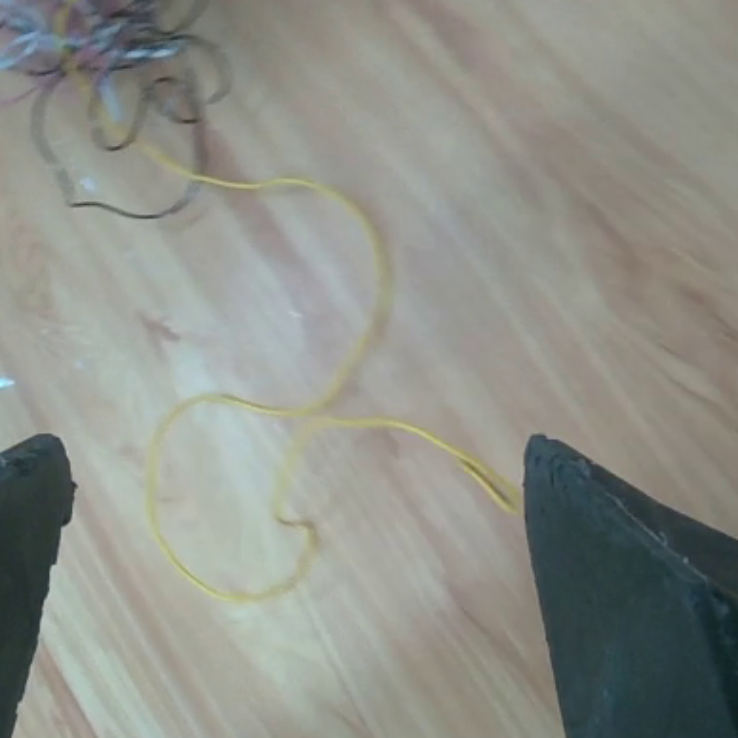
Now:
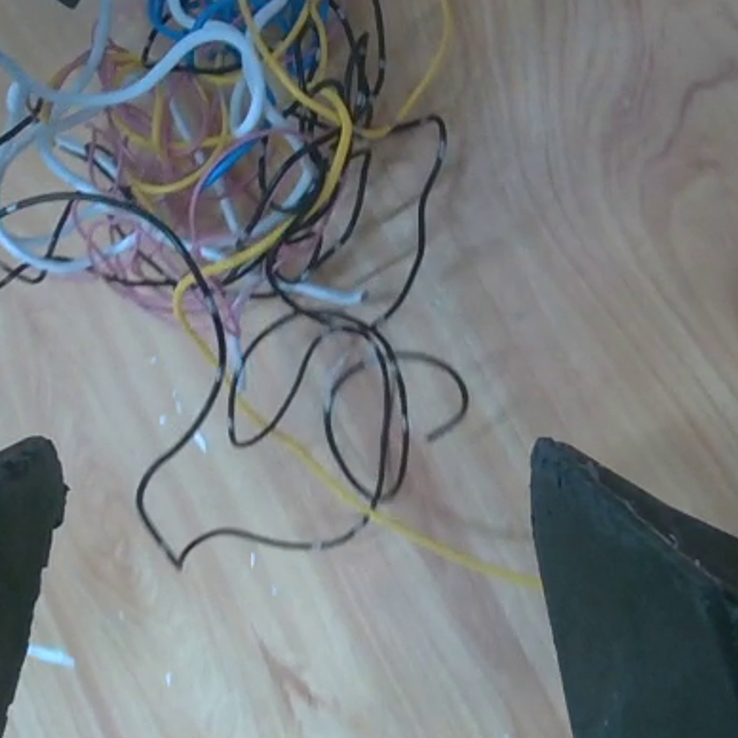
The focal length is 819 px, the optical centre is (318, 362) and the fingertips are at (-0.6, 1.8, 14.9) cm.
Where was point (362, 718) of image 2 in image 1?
[207, 336]
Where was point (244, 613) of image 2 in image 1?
[126, 294]
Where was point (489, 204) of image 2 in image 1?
out of view
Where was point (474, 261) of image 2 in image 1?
out of view
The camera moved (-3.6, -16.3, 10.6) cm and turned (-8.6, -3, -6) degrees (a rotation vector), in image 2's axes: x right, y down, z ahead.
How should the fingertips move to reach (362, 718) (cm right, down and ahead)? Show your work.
In image 1: (207, 336)
Lens distortion: small
Without the rotation = (207, 336) rotated by (8.6, 3, 6) degrees = (259, 203)
Parallax in y = 203 - 718 = -515 px
Pixels from centre = 203 - 362 = -159 px
Depth = (focal length * move down - pixels from centre * move ahead) / parallax = (819 * (-16.3) - (-159) * 10.6) / (-515) = (-13349.7 - (-1685.4)) / (-515) = -11664.3 / (-515) = 22.6 cm
Right of the camera = (x - centre x) * depth / focal length = (362 - 318) * 22.6 / 819 = 1.2 cm
Down from the camera = (y - centre y) * depth / focal length = (718 - 362) * 22.6 / 819 = 9.8 cm
From the fingertips = (right, down, depth) - fingertips = (1.2, 9.8, 22.6) - (-0.6, 1.8, 14.9) = (1.8, 8.0, 7.7) cm
Would the fingertips close on that exact spot? no
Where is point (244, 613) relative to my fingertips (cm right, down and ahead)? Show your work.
In image 1: (126, 294)
Lens distortion: small
Without the rotation = (126, 294) rotated by (8.6, 3, 6) degrees = (181, 151)
Parallax in y = 151 - 613 = -462 px
Pixels from centre = 151 - 362 = -211 px
Depth = (focal length * move down - pixels from centre * move ahead) / parallax = (819 * (-16.3) - (-211) * 10.6) / (-462) = (-13349.7 - (-2236.6)) / (-462) = -11113.1 / (-462) = 24.1 cm
Right of the camera = (x - centre x) * depth / focal length = (244 - 318) * 24.1 / 819 = -2.2 cm
Down from the camera = (y - centre y) * depth / focal length = (613 - 362) * 24.1 / 819 = 7.4 cm
From the fingertips = (right, down, depth) - fingertips = (-2.2, 7.4, 24.1) - (-0.6, 1.8, 14.9) = (-1.6, 5.6, 9.2) cm
Would the fingertips close on that exact spot? no
